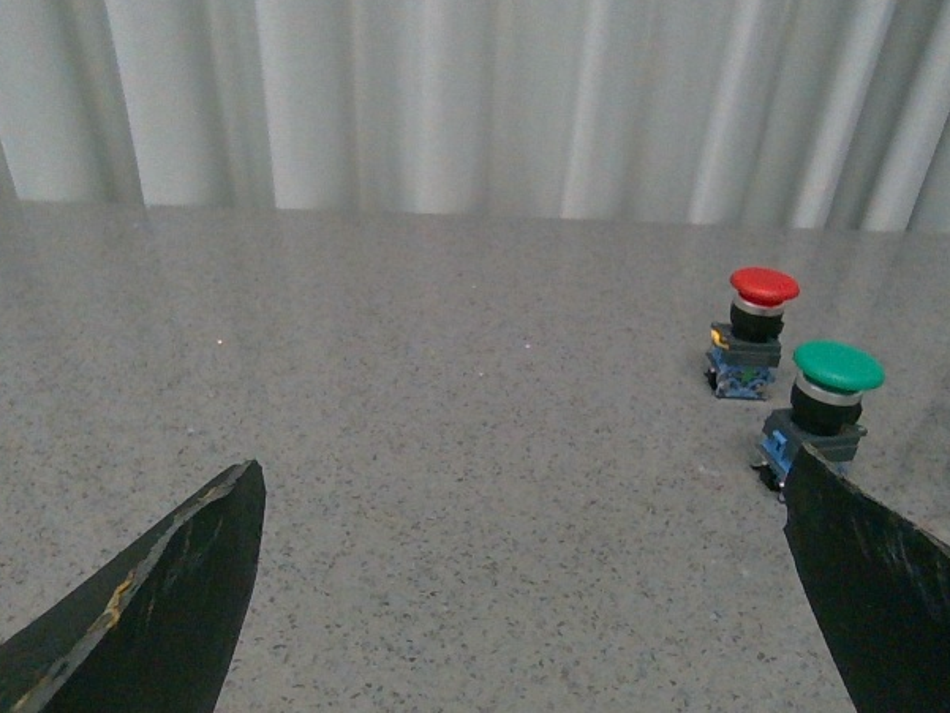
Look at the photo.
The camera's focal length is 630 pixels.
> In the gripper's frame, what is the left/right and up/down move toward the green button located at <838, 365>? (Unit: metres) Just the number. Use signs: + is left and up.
-0.164, -0.081
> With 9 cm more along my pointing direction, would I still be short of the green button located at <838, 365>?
Yes.
